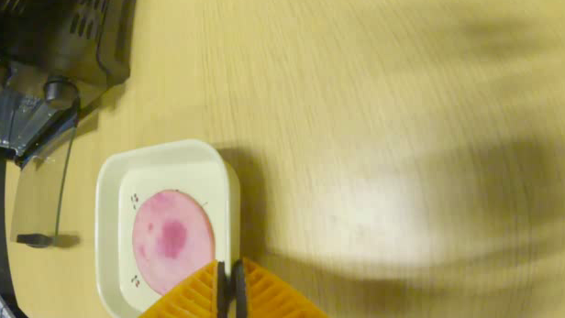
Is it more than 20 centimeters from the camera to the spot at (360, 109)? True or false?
False.

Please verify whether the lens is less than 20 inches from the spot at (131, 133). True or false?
True.

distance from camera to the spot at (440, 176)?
13.1 centimeters.

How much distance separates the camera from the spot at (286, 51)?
18.4 centimeters.

